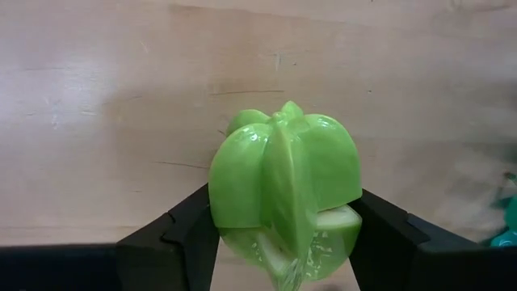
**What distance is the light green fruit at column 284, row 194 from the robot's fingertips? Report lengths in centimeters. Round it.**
3

